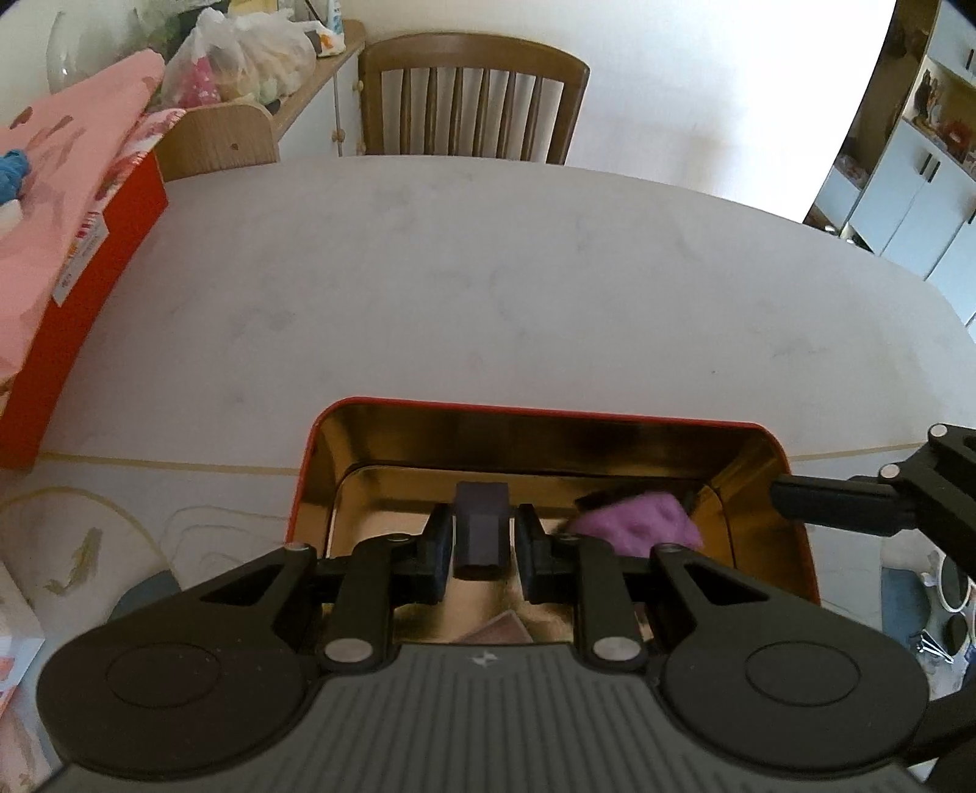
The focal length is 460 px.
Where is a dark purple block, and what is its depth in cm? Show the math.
Position in the image: (481, 527)
Opposite edges: (480, 581), (482, 482)
Apparent size = sqrt((482 - 480)^2 + (581 - 482)^2) = 99 px
Real size ≈ 3.3 cm
Depth = focal length * real size / apparent size = 460 * 3.3 / 99 = 15.3 cm
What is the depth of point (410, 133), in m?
0.838
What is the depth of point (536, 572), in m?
0.096
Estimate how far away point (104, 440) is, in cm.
19.3
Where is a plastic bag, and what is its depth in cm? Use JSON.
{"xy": [243, 55], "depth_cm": 33.2}
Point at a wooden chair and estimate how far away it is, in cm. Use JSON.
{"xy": [480, 57], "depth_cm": 71.0}
